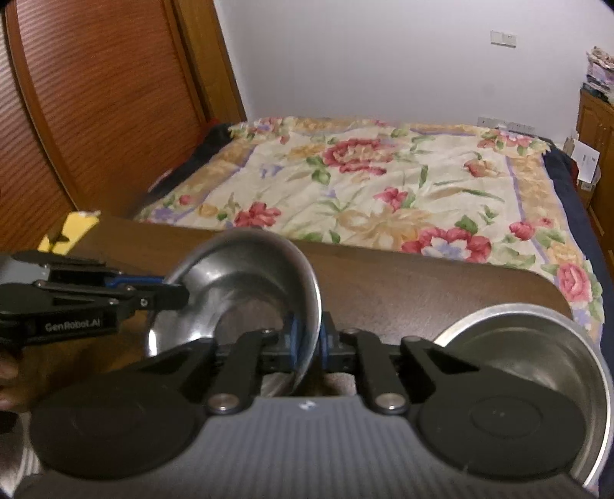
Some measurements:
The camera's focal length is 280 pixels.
Length of the straight line joining the table at (422, 291) and the bowl at (245, 276)? -> 12.5 centimeters
What's farther from the viewpoint: the table at (422, 291) or the larger steel dish at (537, 337)? -> the table
Could you estimate how far the flowered bed at (364, 184) is from the camera? -> 79.4 centimeters
